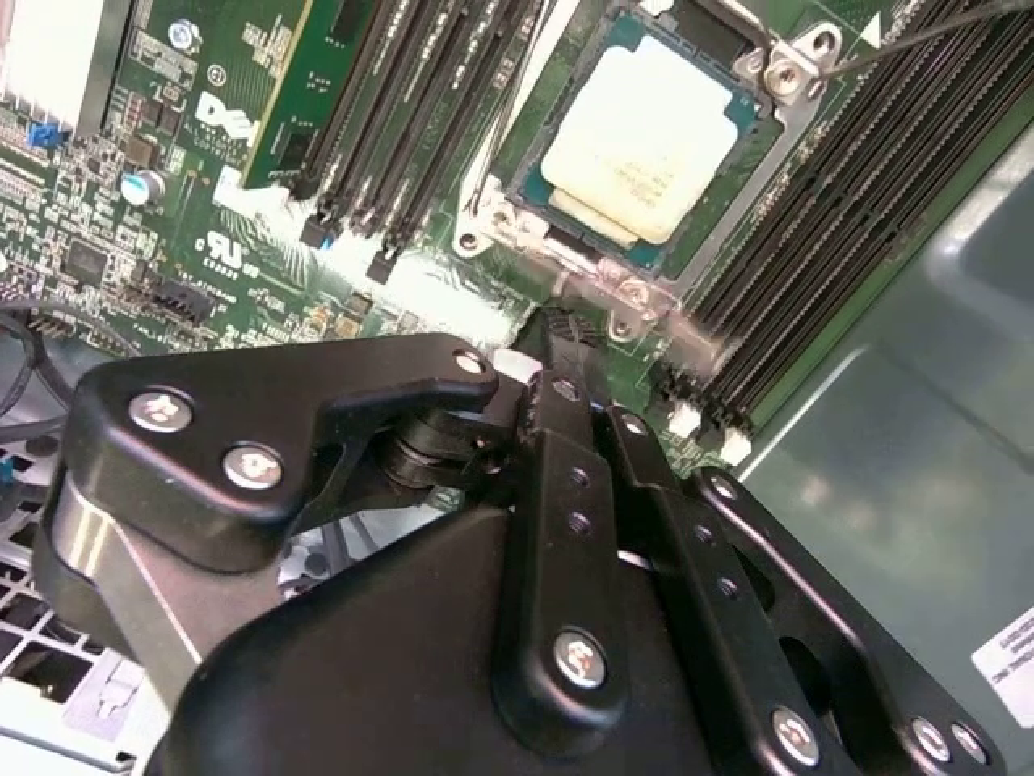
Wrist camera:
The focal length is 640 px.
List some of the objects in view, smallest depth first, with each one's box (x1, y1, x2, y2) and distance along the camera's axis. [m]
- green expansion card: [0, 0, 1034, 470]; 0.176 m
- black cable: [320, 521, 355, 576]; 0.196 m
- black cable: [34, 335, 74, 409]; 0.214 m

